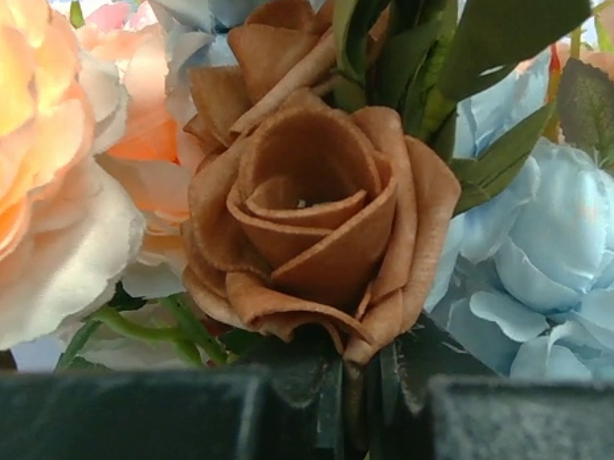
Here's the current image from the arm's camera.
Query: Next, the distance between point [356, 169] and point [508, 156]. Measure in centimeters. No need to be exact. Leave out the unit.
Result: 4
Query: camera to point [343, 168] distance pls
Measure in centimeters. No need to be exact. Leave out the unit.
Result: 9
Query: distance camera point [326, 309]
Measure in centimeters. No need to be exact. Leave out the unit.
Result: 9
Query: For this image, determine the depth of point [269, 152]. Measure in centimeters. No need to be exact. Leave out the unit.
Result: 9
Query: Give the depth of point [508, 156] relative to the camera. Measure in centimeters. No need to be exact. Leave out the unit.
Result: 11
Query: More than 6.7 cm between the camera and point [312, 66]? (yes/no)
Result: yes
